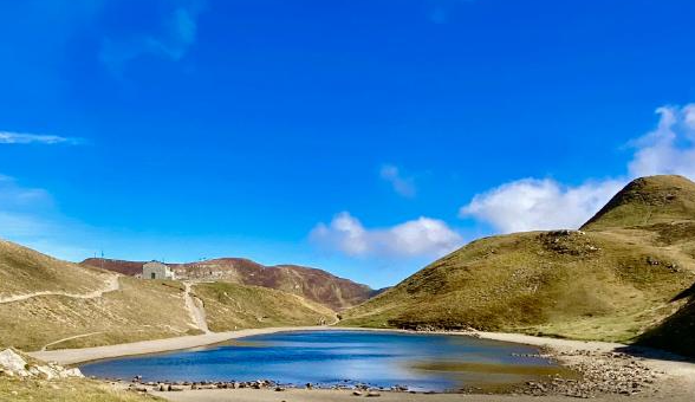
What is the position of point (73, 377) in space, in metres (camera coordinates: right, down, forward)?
(-19.98, 12.95, 36.47)

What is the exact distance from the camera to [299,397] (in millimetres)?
50986

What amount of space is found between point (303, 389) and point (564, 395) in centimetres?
2743

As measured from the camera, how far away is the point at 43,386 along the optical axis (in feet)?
96.6

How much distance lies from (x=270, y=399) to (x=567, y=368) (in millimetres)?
50088

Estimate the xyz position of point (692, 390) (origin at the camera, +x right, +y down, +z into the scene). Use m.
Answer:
(35.48, 19.91, 55.46)

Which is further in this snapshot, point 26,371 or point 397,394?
point 397,394

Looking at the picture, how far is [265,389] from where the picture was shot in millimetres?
58073

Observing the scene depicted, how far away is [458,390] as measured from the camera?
57260 millimetres

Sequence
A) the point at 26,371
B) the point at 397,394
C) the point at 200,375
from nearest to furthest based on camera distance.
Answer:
1. the point at 26,371
2. the point at 397,394
3. the point at 200,375

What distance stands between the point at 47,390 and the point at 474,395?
40104 millimetres

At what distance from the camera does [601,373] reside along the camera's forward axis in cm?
7193

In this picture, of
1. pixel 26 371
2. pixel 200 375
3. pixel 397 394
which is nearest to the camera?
pixel 26 371

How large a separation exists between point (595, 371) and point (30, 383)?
70.1 meters

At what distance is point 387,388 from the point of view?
196 ft

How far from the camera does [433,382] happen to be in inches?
2544

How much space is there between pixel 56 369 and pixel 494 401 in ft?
124

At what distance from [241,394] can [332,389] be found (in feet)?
35.3

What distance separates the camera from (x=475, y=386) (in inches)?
2384

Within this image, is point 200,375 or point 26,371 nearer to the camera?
point 26,371

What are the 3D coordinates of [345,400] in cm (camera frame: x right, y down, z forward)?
(-25, 1932, 4948)

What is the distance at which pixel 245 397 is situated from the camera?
50720 millimetres
